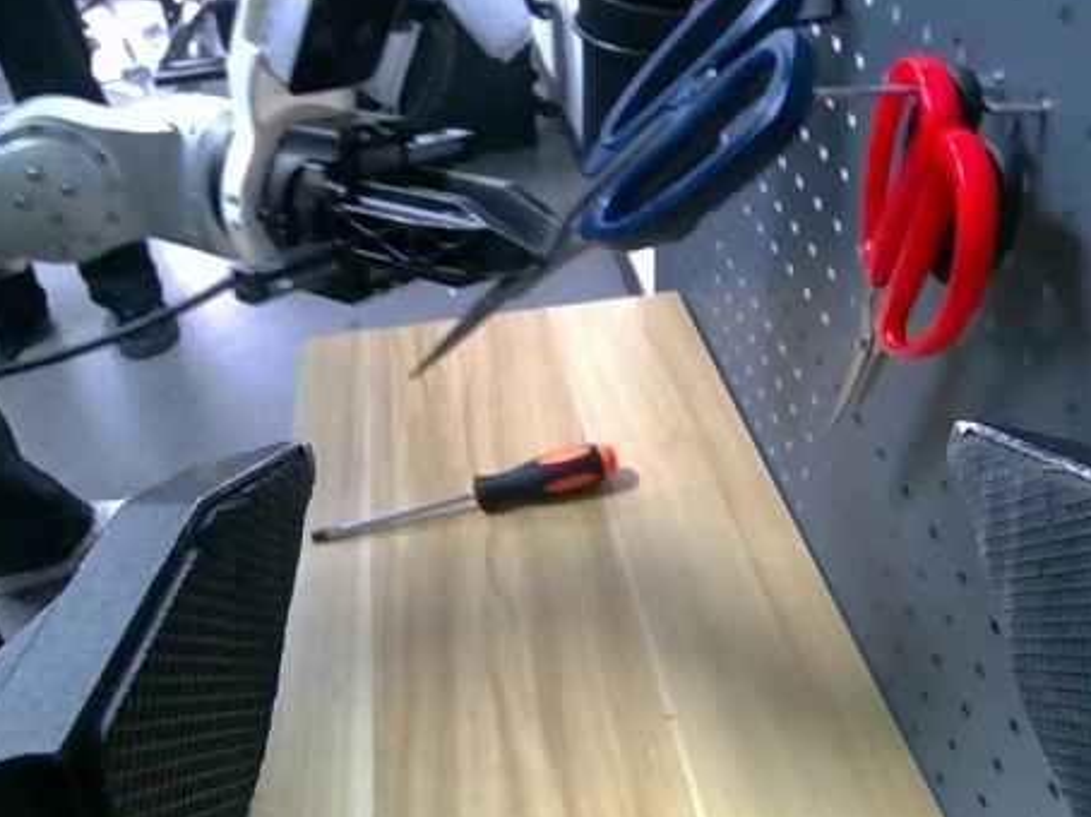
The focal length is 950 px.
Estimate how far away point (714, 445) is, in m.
0.578
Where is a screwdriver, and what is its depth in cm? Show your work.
Pixel: (570, 469)
Endpoints: (316, 541), (614, 456)
Size in the image = √((614 − 316)² + (541 − 456)²) = 310 px
True size ≈ 17.7 cm
Distance from the camera = focal length × true size / size in the image = 950 × 17.7 / 310 = 54.2 cm
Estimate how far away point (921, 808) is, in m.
0.386
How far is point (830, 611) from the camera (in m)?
0.470
